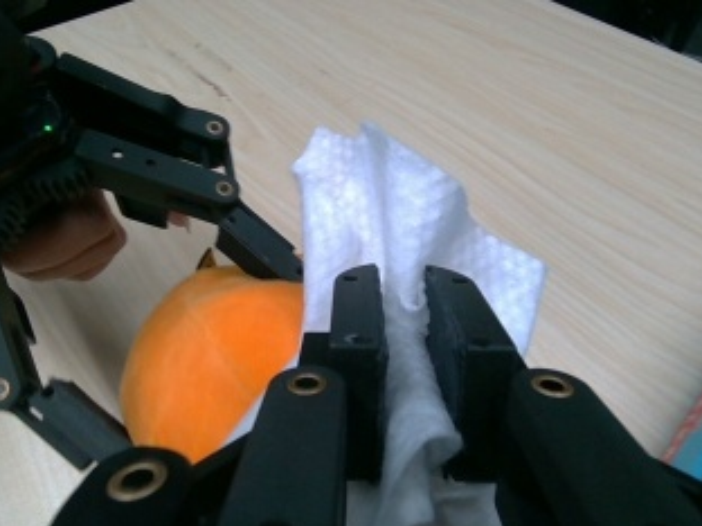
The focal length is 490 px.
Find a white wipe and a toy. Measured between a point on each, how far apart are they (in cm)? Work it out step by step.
White wipe: pixel (403, 214), depth ≈ 11.9 cm
Toy: pixel (212, 349), depth ≈ 11.1 cm
Offset in the image plane ≈ 5.4 cm
Depth offset = 11.9 − 11.1 = 0.8 cm
Total distance = √(offset in the image plane² + depth offset²) = √(5.4² + 0.8²) = 5.5 cm
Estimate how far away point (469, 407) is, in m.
0.075
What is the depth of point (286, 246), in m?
0.159
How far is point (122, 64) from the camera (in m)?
0.412
